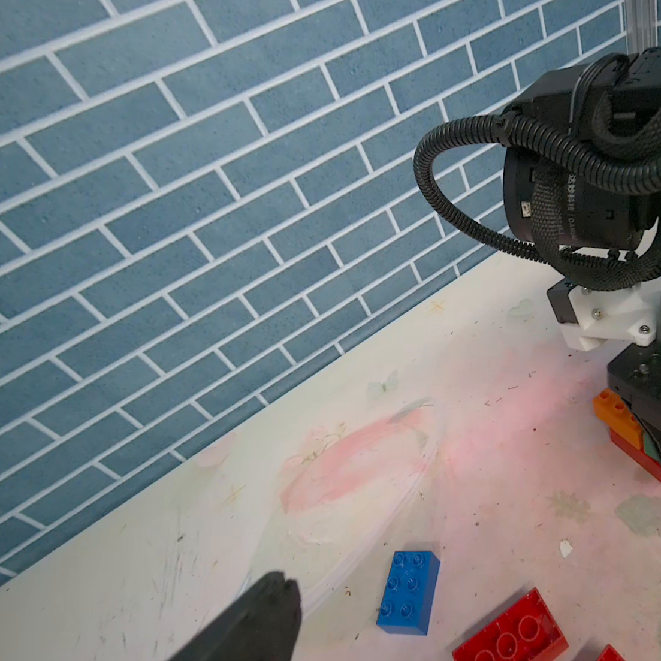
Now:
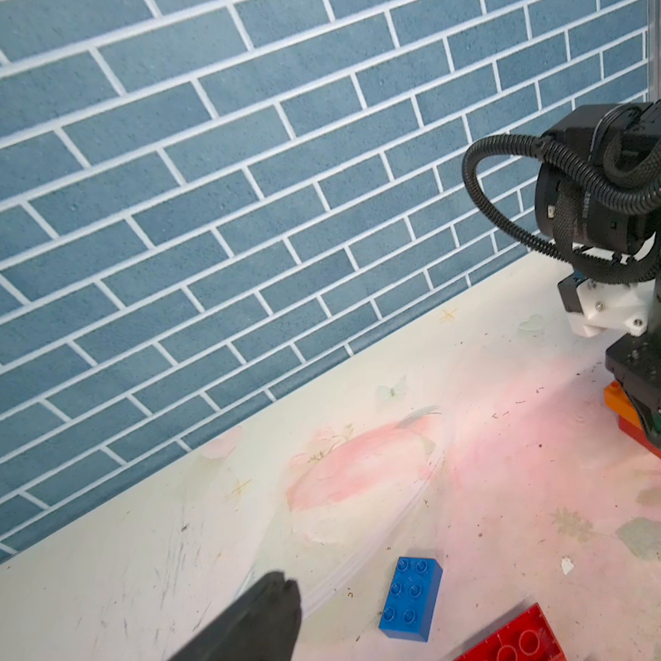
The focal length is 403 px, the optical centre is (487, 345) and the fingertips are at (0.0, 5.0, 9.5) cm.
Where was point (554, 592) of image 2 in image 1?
[553, 576]
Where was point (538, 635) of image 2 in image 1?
[538, 620]
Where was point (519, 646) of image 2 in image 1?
[519, 633]
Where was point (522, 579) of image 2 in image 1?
[521, 565]
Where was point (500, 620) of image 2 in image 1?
[500, 608]
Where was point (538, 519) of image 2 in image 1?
[535, 503]
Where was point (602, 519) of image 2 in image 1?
[600, 499]
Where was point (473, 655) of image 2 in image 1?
[472, 645]
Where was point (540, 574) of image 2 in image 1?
[538, 559]
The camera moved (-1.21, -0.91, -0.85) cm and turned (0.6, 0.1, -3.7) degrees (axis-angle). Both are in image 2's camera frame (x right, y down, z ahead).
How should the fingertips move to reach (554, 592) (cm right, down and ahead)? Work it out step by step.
Same point in image 1: (553, 576)
Lens distortion: small, but non-square pixels can throw off triangulation
Estimated depth ≈ 28.8 cm
Right of the camera ≈ 4.8 cm
Down from the camera ≈ 16.5 cm
Offset = (right, down, depth) − fingertips = (4.8, 16.5, 28.8) − (0.0, 5.0, 9.5) = (4.8, 11.5, 19.3) cm
Is that point where the fingertips would close? no
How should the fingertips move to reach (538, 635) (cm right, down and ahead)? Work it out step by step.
Same point in image 1: (538, 620)
Lens distortion: small
With the camera's turn undone = (538, 620) rotated by (-0.6, -0.1, 3.7) degrees = (520, 629)
Disparity in x = 520 − 538 = -18 px
Pixels from centre = 520 − 487 = 33 px
Depth = (focal length × move right − pixels from centre × move ahead) ÷ disparity = (403 × (-1.21) − 33 × (-0.85)) ÷ (-18) = (-487.63 − (-28.05)) ÷ (-18) = -459.58 ÷ (-18) = 25.5 cm
Right of the camera ≈ 3.3 cm
Down from the camera ≈ 17.1 cm
Offset = (right, down, depth) − fingertips = (3.3, 17.1, 25.5) − (0.0, 5.0, 9.5) = (3.3, 12.1, 16.0) cm
Is that point where the fingertips would close? no
